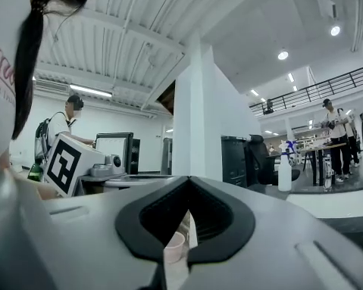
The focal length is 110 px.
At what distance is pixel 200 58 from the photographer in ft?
3.42

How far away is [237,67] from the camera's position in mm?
4844

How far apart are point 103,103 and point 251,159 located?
455.3 cm

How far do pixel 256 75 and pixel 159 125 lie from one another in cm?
599.5

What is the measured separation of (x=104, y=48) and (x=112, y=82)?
3.218ft

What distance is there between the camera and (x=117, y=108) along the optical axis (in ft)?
11.94

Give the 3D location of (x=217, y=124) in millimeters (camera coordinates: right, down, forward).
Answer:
(353, -194, 1061)

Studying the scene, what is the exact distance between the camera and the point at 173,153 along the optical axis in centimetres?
188.0

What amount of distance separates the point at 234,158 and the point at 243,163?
21.8 cm

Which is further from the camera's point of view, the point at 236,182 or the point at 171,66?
the point at 171,66

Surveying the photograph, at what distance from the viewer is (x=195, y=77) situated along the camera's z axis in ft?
3.59

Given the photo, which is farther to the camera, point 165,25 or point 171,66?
point 171,66

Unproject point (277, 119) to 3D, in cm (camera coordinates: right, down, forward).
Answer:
(454.3, -102.7, 426.1)

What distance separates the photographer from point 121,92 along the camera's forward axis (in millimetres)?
3005

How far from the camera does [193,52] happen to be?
3.811 feet

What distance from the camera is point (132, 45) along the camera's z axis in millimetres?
1433

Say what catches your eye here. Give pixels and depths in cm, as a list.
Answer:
- spray bottle [284,170]: 49.8 cm
